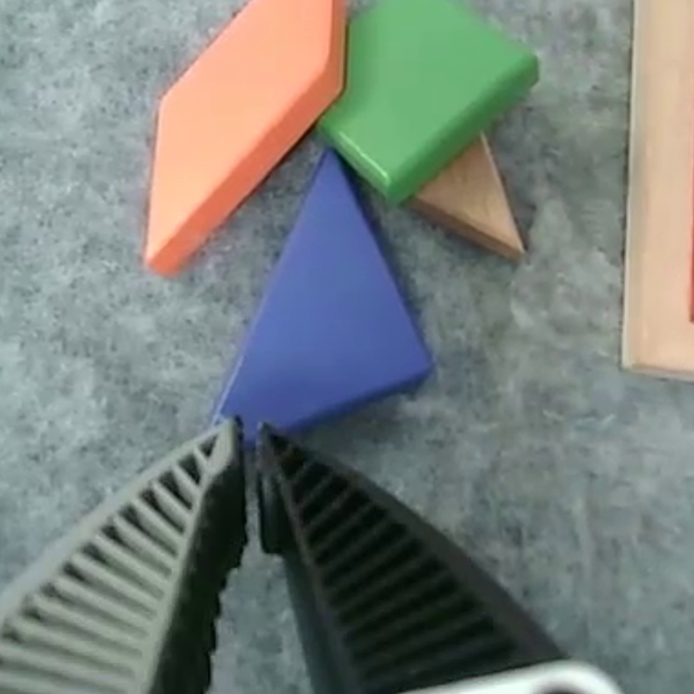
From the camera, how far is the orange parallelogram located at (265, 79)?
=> 5.9 in
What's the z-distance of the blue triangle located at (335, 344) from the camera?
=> 5.8 in
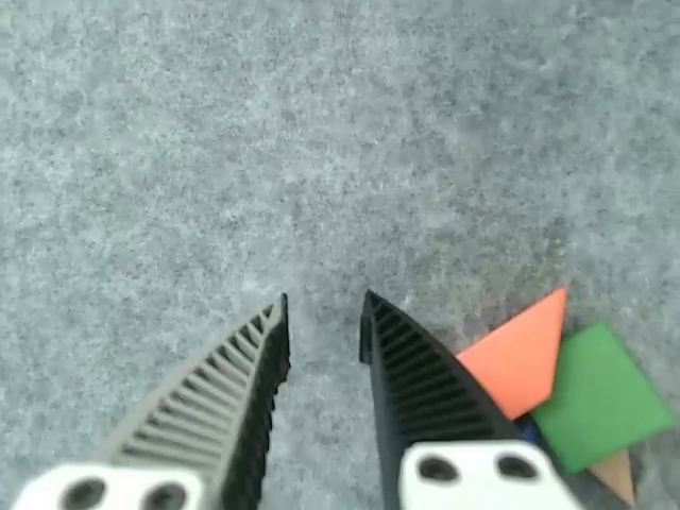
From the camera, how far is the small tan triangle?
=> 6.0 in
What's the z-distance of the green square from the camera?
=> 5.7 in
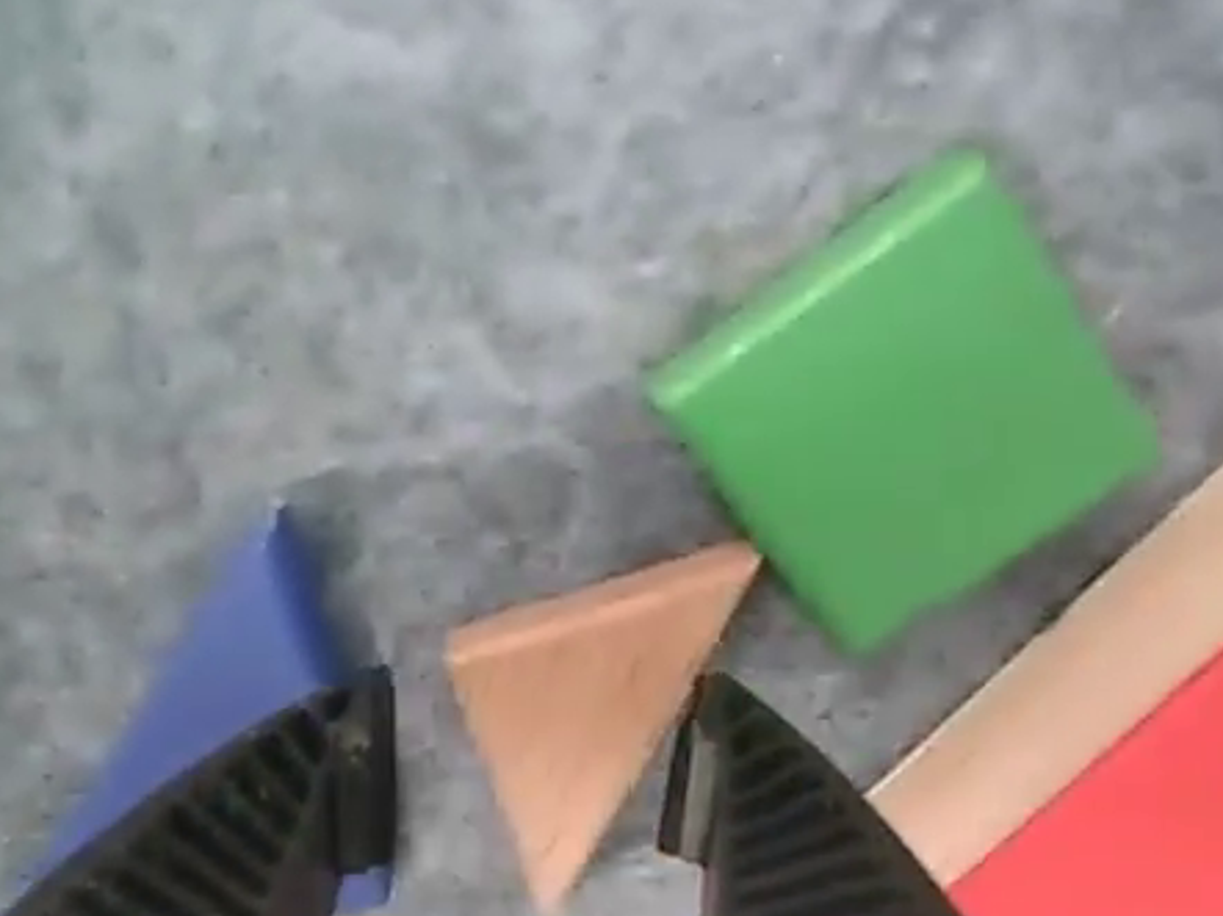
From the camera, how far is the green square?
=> 4.6 in
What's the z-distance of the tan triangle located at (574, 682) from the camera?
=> 5.0 in
